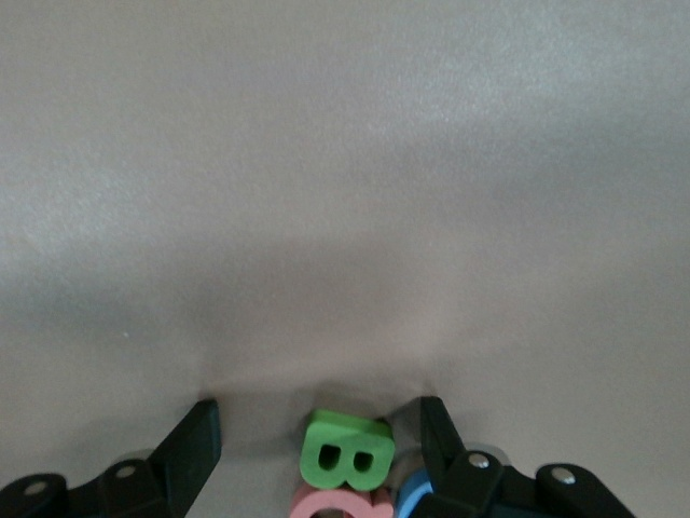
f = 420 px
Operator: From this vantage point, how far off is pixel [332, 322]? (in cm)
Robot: 14.3 cm
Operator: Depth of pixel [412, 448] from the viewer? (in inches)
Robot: 6.0 in
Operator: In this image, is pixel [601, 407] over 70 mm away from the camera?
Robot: Yes
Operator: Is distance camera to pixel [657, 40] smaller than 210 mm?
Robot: Yes
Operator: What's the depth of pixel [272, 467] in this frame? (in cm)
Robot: 15.2 cm
